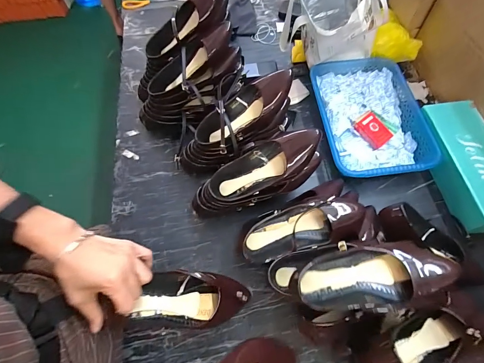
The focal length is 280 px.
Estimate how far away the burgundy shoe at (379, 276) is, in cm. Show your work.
Edge pixels: (297, 284), (461, 271)
Physical size parallel to the image plane ≈ 25.2 cm
Apparent size = √((461 - 297)² + (284 - 271)²) = 165 px
Depth = focal length × physical size / apparent size = 280 × 25.2 / 165 = 42.8 cm
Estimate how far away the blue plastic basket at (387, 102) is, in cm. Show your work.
Edge pixels: (360, 58), (392, 174)
Physical size parallel to the image plane ≈ 30.5 cm
Apparent size = √((392 - 360)² + (174 - 58)²) = 120 px
Depth = focal length × physical size / apparent size = 280 × 30.5 / 120 = 71.2 cm
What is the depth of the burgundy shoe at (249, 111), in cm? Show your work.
Edge pixels: (201, 144), (290, 70)
Physical size parallel to the image plane ≈ 24.2 cm
Apparent size = √((290 - 201)² + (144 - 70)²) = 116 px
Depth = focal length × physical size / apparent size = 280 × 24.2 / 116 = 58.4 cm
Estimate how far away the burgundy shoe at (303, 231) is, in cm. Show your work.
Edge pixels: (242, 245), (365, 210)
Physical size parallel to the image plane ≈ 23.8 cm
Apparent size = √((365 - 242)² + (245 - 210)²) = 128 px
Depth = focal length × physical size / apparent size = 280 × 23.8 / 128 = 52.1 cm
